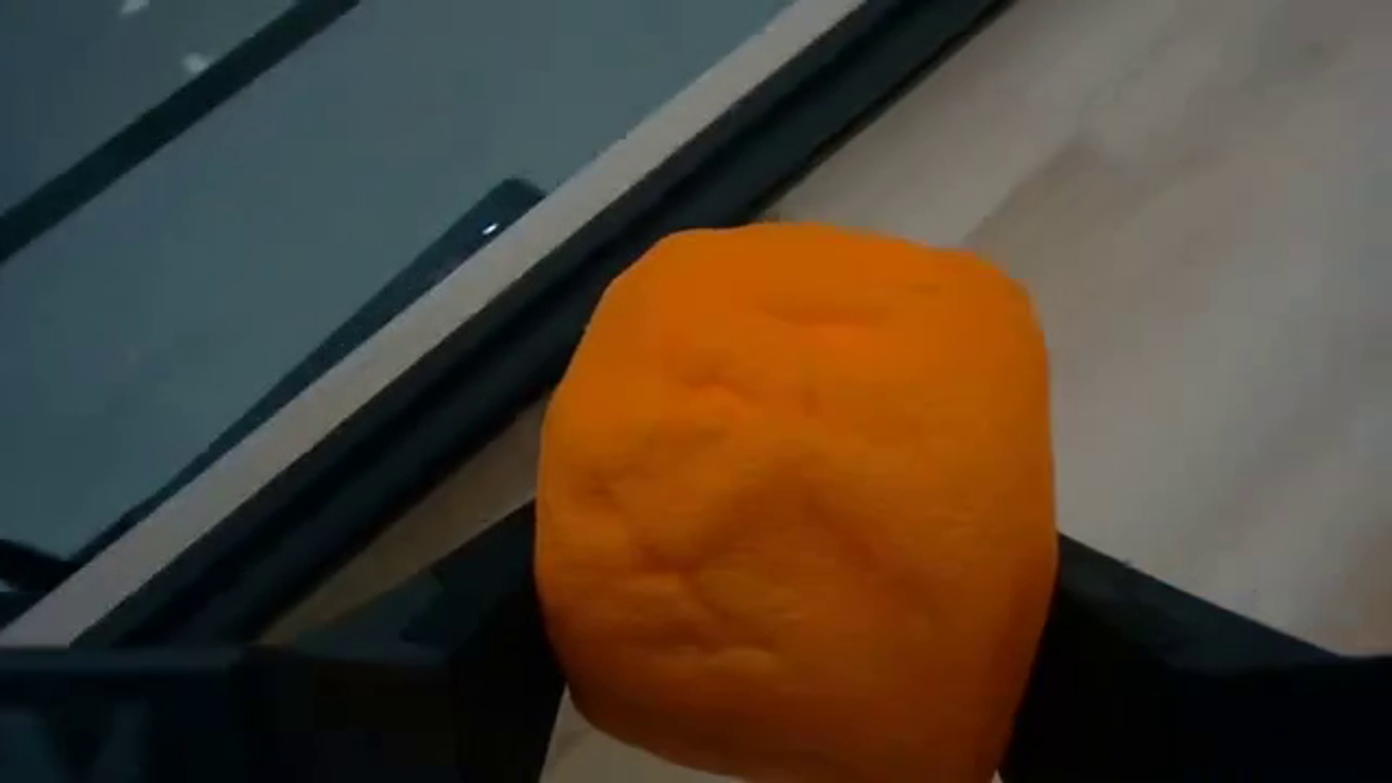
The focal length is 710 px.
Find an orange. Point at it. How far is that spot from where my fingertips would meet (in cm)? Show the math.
Where the fingertips would meet: at (767, 521), depth ≈ 11.0 cm
Orange: at (797, 501), depth ≈ 7.1 cm
Ahead = object depth - fingertip depth = 7.1 - 11.0 = -3.9 cm
Right of the fingertips ≈ -0.1 cm
Down from the fingertips ≈ -0.9 cm
Straight-line distance = √(ahead² + right² + down²) = √((-3.9)² + (-0.1)² + (-0.9)²) = 4.0 cm
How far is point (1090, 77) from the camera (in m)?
0.20
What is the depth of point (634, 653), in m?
0.07
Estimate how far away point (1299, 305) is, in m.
0.18
